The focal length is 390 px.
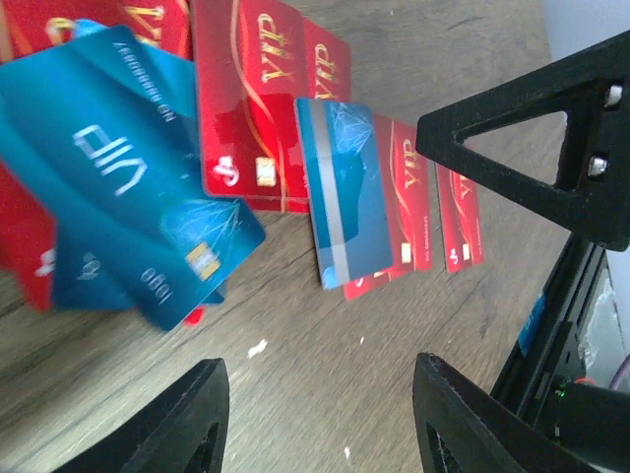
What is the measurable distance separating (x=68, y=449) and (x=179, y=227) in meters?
0.070

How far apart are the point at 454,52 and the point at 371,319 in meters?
0.203

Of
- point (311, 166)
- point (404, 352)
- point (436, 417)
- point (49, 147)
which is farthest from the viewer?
point (404, 352)

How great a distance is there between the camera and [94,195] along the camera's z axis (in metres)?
0.112

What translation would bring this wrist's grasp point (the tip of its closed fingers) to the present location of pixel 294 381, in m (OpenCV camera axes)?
(-0.011, 0.025, 0.066)

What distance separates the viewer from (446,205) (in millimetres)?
252

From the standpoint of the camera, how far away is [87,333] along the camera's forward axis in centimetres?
11.1

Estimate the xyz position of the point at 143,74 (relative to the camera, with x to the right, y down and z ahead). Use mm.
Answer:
(-57, -53, 123)

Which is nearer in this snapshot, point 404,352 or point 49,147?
point 49,147

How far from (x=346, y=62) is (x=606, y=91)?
0.114 m

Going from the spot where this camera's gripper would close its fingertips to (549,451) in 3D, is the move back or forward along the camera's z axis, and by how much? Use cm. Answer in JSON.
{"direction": "back", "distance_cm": 4.1}

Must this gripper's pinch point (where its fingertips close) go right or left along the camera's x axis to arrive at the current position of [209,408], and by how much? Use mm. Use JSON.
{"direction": "left", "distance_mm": 25}

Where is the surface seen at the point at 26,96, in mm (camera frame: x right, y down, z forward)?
(-78, -38, 102)

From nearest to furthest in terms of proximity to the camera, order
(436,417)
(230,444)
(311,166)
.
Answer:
(436,417)
(230,444)
(311,166)

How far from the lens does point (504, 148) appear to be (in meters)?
0.325

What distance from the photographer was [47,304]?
10.4cm

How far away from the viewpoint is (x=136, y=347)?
4.72 inches

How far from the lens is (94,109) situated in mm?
112

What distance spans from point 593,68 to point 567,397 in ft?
1.001

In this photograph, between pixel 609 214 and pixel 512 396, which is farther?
pixel 512 396

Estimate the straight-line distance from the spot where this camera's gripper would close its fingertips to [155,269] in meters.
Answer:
0.065

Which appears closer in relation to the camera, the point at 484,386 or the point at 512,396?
the point at 484,386

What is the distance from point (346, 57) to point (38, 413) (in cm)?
18.8

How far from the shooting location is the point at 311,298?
0.170 m

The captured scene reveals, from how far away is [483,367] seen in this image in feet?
0.910

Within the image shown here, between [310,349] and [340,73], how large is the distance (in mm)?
132

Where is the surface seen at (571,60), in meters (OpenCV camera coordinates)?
(0.080, -0.057, 0.121)
